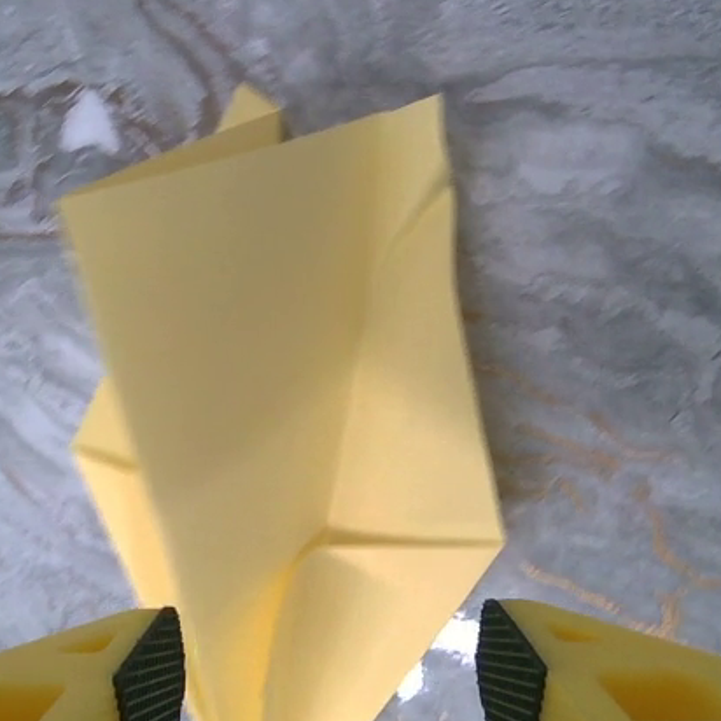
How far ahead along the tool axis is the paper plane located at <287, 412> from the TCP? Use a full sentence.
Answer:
The gripper's remaining advance to be level with the paper plane located at <287, 412> is 63 millimetres.
